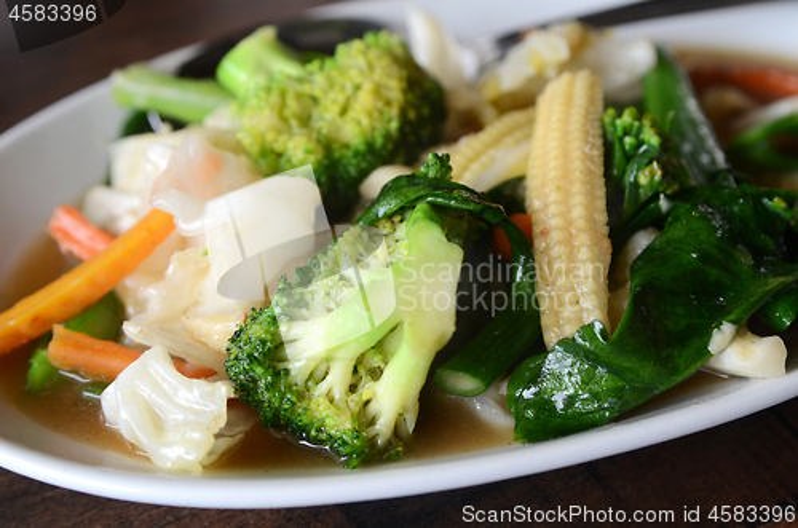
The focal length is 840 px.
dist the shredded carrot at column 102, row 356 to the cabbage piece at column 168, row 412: 34 millimeters
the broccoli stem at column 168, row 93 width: 15 millimeters
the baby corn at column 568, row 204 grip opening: 18 millimeters
